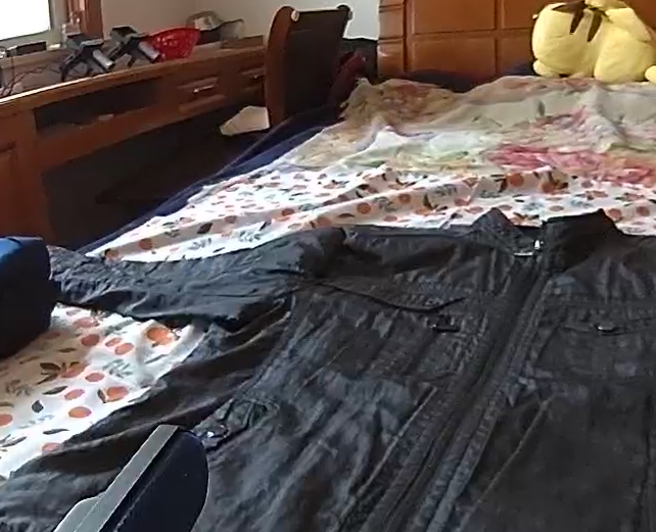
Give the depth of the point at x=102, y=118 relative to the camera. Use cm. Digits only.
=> 154.9
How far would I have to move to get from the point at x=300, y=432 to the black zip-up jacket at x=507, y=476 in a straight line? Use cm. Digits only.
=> 14.2
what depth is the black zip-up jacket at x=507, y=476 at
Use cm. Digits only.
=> 33.6
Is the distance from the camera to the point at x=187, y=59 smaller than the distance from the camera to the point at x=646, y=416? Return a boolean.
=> false
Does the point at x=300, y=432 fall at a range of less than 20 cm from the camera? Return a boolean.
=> false
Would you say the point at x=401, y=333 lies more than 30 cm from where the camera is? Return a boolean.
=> true
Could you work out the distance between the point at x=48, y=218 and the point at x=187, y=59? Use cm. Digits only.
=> 72.7
